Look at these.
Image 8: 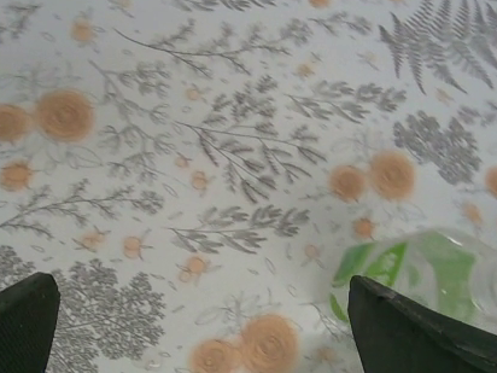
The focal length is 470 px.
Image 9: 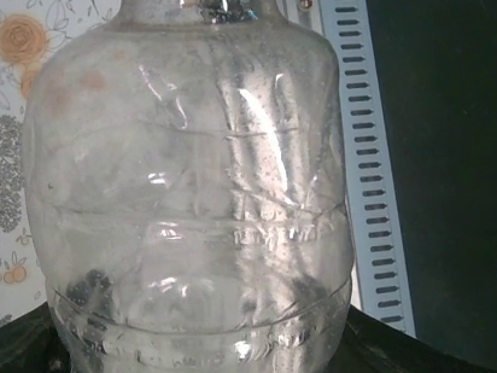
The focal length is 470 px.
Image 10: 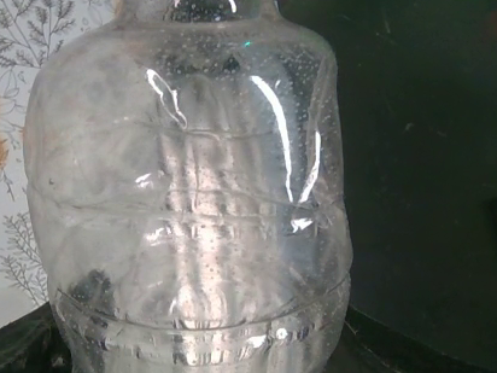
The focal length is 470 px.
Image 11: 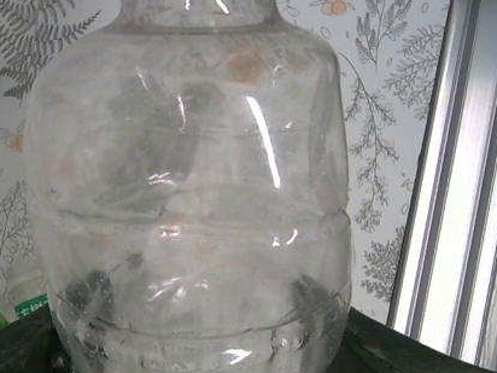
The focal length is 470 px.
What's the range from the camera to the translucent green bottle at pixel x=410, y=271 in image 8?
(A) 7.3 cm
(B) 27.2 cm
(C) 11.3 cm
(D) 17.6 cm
(B)
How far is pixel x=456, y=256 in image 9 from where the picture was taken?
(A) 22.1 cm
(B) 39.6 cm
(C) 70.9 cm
(B)
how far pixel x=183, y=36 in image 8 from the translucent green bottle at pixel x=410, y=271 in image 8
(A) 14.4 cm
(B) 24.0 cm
(B)
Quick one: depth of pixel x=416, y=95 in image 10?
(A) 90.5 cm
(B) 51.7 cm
(B)
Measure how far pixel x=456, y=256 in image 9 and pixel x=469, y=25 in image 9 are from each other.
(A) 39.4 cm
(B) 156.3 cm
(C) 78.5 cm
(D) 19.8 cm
(D)
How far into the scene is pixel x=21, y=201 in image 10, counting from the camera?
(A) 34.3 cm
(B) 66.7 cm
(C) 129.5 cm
(A)
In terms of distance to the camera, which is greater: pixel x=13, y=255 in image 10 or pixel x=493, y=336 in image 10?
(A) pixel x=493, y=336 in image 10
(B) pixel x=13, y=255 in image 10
(A)
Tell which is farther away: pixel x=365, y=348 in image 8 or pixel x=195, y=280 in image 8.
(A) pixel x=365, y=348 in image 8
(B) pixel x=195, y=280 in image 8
(B)
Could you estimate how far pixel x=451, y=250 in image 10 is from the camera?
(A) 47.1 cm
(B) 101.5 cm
(A)
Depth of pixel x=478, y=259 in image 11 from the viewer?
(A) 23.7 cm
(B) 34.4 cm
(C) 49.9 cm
(B)
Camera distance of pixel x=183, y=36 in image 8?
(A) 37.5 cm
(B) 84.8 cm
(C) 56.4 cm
(A)
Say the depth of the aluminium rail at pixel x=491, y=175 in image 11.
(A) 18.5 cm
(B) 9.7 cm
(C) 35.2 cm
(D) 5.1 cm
(C)
